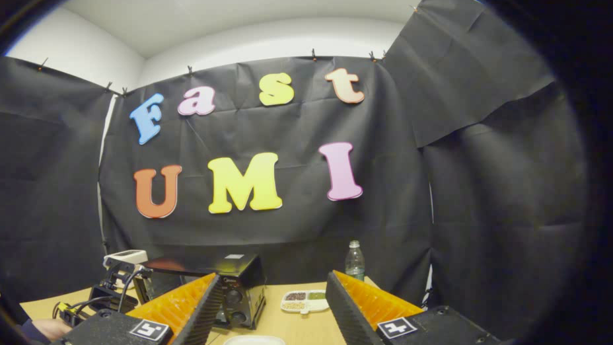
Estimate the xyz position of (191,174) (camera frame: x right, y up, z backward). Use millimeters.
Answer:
(-579, 1, -959)

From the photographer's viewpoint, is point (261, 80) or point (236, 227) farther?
point (261, 80)

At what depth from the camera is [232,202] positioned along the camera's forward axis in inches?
37.24

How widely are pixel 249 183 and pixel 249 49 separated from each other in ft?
4.45

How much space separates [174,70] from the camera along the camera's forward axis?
1.45 m

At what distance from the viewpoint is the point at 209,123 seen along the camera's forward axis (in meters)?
1.04

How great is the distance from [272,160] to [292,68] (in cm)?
71.0

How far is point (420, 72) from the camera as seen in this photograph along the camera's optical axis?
2.794 ft

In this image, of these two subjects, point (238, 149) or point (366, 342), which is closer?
point (366, 342)

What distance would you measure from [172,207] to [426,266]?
134.7 cm

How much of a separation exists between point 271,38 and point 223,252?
6.245ft

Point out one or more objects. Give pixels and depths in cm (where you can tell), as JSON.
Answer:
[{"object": "oven", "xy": [242, 298], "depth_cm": 38.7}, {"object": "sleeve", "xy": [30, 330]}, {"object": "divided snack tray", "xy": [304, 301], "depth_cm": 54.4}]

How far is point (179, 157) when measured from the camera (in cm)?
97.8

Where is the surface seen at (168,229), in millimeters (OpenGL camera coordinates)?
(-696, -321, -870)

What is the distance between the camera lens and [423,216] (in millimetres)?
910

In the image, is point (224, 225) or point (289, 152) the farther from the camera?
point (289, 152)

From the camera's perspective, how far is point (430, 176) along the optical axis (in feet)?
2.98

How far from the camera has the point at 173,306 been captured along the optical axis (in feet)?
0.25
